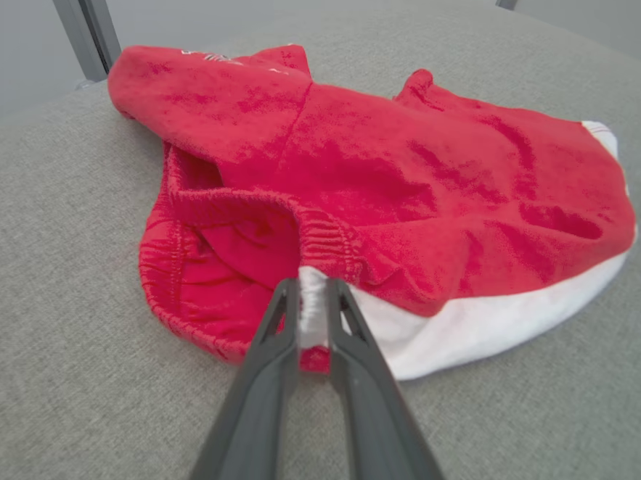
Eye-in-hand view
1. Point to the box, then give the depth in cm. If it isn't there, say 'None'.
None
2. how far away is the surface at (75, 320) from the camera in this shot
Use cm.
The depth is 14.1 cm.
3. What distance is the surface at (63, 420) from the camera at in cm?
Estimated at 11.8 cm.
